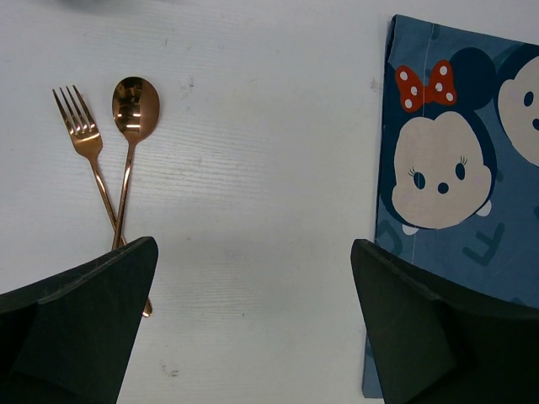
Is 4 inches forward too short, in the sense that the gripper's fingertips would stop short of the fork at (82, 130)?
Yes.

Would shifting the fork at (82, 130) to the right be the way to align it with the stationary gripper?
Yes.

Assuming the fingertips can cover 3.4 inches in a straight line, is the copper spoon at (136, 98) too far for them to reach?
Yes.

